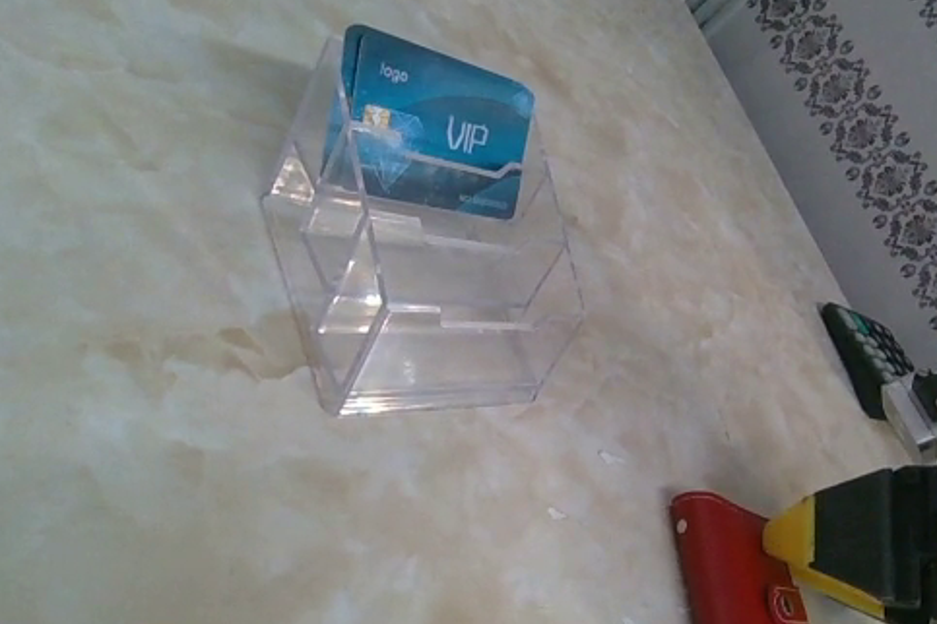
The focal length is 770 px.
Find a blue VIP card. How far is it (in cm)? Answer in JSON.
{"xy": [443, 126], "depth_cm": 29.7}
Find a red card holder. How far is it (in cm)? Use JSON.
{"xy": [749, 611], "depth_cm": 34.4}
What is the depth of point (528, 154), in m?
0.33
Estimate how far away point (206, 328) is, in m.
0.25
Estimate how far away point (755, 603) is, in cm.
35.1
